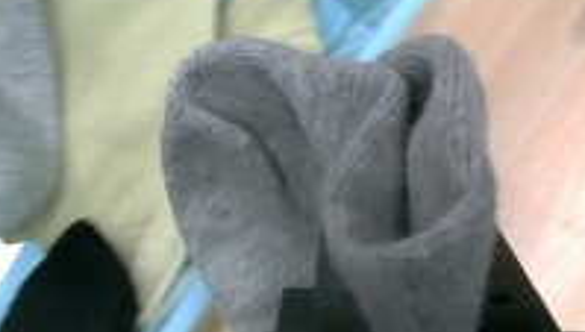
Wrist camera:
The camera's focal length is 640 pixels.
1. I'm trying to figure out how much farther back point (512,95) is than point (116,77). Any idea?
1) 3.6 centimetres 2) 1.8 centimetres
1)
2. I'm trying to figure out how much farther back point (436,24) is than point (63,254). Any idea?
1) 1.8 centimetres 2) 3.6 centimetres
2)
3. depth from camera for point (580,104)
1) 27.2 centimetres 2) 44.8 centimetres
1)
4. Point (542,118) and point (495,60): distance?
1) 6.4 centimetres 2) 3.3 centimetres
2)
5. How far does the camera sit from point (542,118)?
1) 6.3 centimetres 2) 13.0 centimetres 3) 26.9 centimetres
3)
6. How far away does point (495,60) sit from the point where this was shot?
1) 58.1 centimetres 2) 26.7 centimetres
2)
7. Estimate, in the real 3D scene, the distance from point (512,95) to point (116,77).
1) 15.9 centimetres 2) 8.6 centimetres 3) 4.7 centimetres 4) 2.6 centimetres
1)
